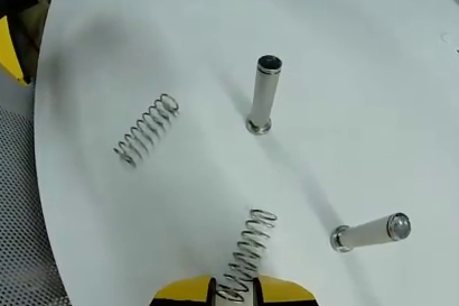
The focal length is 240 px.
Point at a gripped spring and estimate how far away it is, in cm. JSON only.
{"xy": [250, 241], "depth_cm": 13.1}
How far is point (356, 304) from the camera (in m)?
0.115
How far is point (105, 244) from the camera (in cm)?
13.1
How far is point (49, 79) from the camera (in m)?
0.184
